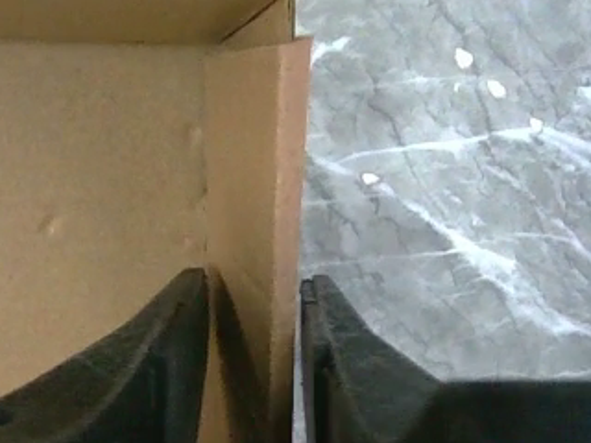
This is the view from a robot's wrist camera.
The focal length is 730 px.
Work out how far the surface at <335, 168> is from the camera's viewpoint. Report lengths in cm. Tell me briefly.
The surface at <335, 168> has a depth from the camera of 16.5 centimetres.
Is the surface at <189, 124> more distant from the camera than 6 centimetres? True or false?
true
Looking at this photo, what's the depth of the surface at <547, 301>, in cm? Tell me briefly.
Relative to the camera, the surface at <547, 301> sits at a depth of 18.0 centimetres.
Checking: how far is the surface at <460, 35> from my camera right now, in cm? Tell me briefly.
The surface at <460, 35> has a depth from the camera of 16.7 centimetres.
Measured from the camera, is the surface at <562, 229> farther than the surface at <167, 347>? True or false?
true
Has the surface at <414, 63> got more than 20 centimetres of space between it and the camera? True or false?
false
